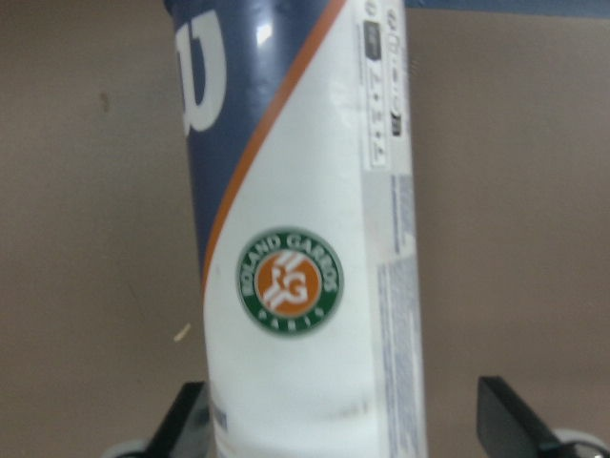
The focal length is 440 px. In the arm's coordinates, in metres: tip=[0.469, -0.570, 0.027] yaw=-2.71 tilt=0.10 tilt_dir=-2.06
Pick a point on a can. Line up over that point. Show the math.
Can: at (295, 90)
Where the gripper would land: (327, 357)
Error right in the picture ≈ -0.016 m
Error up in the picture ≈ 0.090 m
Picture right, in the arm's axes = (cos(yaw), sin(yaw)) = (cos(-2.71), sin(-2.71)) = (-0.908, -0.418)
Picture up, in the arm's axes = (-sin(yaw), cos(yaw)) = (0.418, -0.908)
Move = error right × picture right + error up × picture up = -0.016 × (-0.908, -0.418) + 0.090 × (0.418, -0.908) = (0.052, -0.075) m
Target = tip + move = (0.469, -0.570) + (0.052, -0.075) = (0.521, -0.645) m
Distance to move = √(0.052² + (-0.075)²) = 0.091 m
Lined up already (within 0.02 m)? 0.091 ≥ 0.02, so no
